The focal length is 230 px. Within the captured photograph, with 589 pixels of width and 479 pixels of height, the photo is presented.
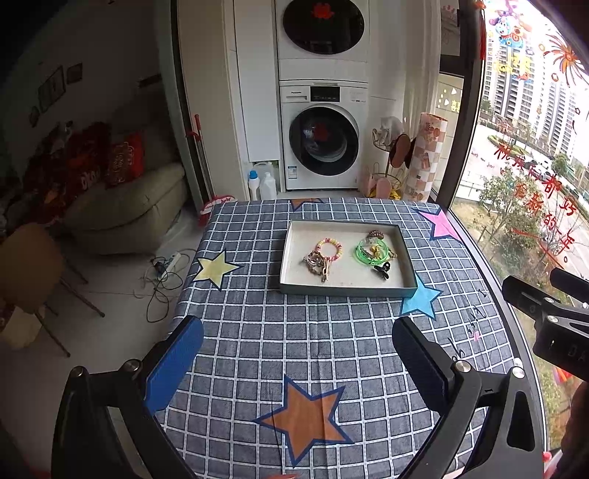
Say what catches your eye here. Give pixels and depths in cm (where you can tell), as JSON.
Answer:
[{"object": "green bangle", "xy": [373, 251]}, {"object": "shallow grey tray", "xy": [346, 289], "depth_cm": 43.6}, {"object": "pink-and-yellow beaded bracelet", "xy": [328, 250]}, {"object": "brown scrunchie", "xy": [374, 233], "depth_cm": 56.1}, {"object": "table", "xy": [258, 332], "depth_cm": 40.7}, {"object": "sofa", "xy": [122, 206], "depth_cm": 96.9}]

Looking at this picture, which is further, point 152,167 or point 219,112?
point 152,167

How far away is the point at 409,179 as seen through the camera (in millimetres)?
1219

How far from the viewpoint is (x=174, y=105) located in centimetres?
96.6

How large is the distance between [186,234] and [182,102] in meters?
0.887

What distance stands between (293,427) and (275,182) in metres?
1.538

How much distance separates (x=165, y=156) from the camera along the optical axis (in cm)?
127.1

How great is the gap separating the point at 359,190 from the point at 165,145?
1.501 m

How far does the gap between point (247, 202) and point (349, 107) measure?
1107mm

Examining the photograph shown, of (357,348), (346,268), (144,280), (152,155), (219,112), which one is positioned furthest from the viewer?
(152,155)

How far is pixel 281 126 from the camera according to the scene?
4.593 feet

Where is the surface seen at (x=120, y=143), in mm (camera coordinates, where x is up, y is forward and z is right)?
(812, 1176, -1320)

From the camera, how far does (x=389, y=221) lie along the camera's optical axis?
62.6 centimetres

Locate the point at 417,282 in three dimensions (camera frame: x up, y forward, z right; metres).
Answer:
(-0.063, 0.428, 0.253)

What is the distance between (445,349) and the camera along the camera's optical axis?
348mm

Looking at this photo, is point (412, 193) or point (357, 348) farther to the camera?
point (412, 193)

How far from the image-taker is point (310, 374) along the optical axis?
1.138 feet

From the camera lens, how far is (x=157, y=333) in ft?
3.137
